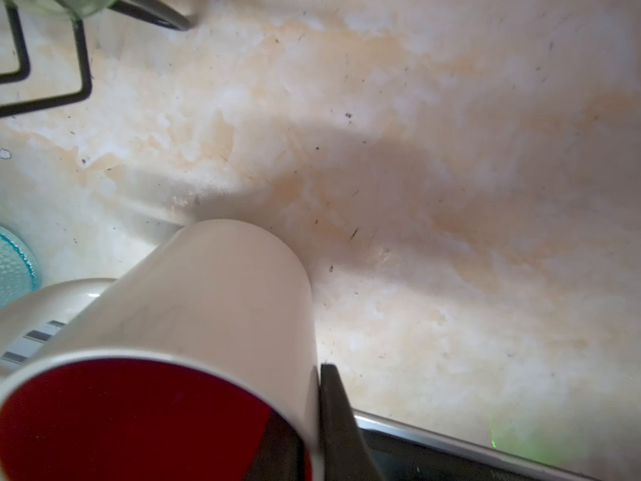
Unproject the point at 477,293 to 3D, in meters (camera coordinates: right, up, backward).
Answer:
(0.076, -0.024, -0.135)

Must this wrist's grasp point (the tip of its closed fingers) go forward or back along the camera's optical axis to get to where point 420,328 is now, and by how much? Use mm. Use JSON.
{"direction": "forward", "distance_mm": 51}

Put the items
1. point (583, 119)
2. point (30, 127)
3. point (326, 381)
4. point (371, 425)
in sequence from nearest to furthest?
point (326, 381)
point (583, 119)
point (30, 127)
point (371, 425)

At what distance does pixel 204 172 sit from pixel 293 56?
6.3 cm

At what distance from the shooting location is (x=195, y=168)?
12.8 cm

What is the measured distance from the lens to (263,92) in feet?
0.37

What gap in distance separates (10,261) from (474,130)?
0.830ft

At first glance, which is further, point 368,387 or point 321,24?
point 368,387

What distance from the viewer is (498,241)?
124 millimetres

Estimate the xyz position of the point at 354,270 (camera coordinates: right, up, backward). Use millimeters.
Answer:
(17, -14, -138)

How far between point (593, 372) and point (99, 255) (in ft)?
0.91

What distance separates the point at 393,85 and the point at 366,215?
0.167 feet

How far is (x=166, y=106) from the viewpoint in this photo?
119mm

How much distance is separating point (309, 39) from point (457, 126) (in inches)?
2.62

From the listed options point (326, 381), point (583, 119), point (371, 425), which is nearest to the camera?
point (326, 381)

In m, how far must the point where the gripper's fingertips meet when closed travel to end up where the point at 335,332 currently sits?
0.06

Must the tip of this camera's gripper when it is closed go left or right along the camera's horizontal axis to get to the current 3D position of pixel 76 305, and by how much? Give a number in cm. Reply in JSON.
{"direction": "left", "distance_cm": 9.2}

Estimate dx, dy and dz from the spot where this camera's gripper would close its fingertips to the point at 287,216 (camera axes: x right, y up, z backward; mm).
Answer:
(-11, 60, -37)

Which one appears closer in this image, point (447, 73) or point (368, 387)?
point (447, 73)

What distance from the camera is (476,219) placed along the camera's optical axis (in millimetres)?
122

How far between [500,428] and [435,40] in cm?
19.6

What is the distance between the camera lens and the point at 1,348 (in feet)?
0.26

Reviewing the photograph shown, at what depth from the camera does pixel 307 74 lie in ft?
0.35

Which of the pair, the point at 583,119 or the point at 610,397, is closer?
the point at 583,119

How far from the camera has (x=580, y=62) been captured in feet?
0.32

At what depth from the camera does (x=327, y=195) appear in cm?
12.6

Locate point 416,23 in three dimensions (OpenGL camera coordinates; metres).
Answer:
(0.035, 0.074, -0.098)
